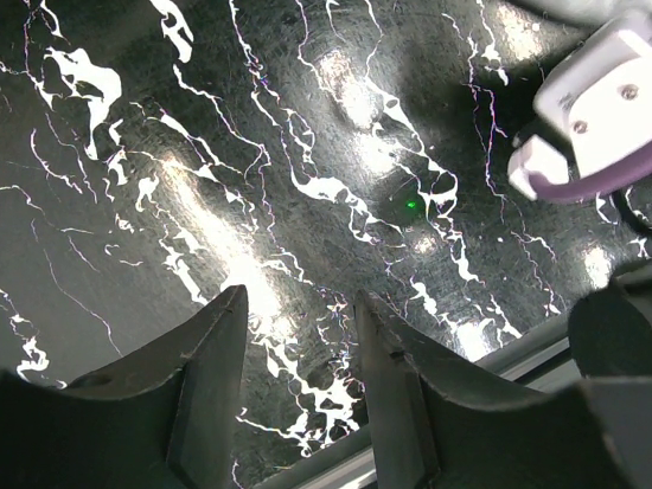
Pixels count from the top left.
(1) Work out how far the spot at pixel (27, 361) is from the camera's viewpoint.
Solution: Approximately 279 millimeters.
(2) Work out how far the spot at pixel (210, 182) is from the camera's viewpoint.
Solution: Approximately 267 millimeters.
(3) Work out how far the spot at pixel (25, 226) is from the camera's viewpoint.
Solution: Approximately 254 millimeters.
(4) Work out how far the spot at pixel (125, 293) is from the camera's viewpoint.
Solution: Approximately 278 millimeters.
(5) Work out how far the spot at pixel (436, 55) is from the camera's viewpoint.
Solution: Approximately 270 millimeters.
(6) Work out how far the spot at pixel (165, 263) is from the camera's viewpoint.
Solution: Approximately 277 millimeters.
